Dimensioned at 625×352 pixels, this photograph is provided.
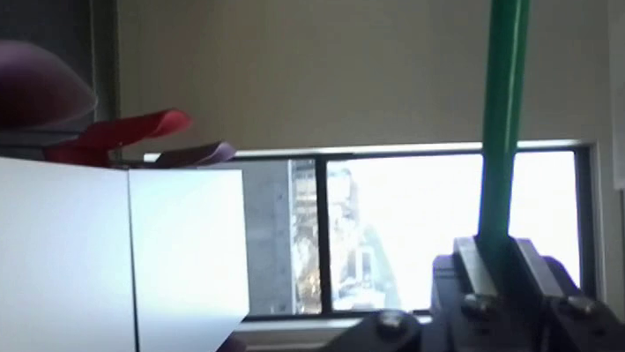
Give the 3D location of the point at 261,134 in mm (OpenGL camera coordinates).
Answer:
(-320, 264, -4241)

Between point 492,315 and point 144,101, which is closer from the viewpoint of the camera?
point 492,315

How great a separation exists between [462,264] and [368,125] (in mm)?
4041

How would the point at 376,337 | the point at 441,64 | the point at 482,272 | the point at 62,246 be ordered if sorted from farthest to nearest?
1. the point at 441,64
2. the point at 62,246
3. the point at 482,272
4. the point at 376,337

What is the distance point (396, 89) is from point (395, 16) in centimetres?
44.8

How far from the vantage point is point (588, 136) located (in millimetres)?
3843

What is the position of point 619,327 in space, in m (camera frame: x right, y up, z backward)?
(0.059, -0.029, -0.118)

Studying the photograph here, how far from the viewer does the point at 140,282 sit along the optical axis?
213.3cm

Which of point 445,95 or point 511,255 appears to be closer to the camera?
point 511,255

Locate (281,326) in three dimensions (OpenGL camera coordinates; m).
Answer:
(-0.218, -1.094, -4.681)

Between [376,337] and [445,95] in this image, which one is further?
[445,95]

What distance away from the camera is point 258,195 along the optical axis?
15.265 ft

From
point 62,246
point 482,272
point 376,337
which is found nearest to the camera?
point 376,337

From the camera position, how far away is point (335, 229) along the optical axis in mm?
4589

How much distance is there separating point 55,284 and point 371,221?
3.17 meters

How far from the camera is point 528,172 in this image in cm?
419.8

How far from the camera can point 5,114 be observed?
1721 mm

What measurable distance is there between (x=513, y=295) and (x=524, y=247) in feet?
0.06

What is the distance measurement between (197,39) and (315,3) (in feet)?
2.52

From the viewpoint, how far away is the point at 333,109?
4.17 meters

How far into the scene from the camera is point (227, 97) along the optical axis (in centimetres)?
422.0

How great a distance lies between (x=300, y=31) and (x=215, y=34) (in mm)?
530

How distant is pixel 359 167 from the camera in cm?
452.4
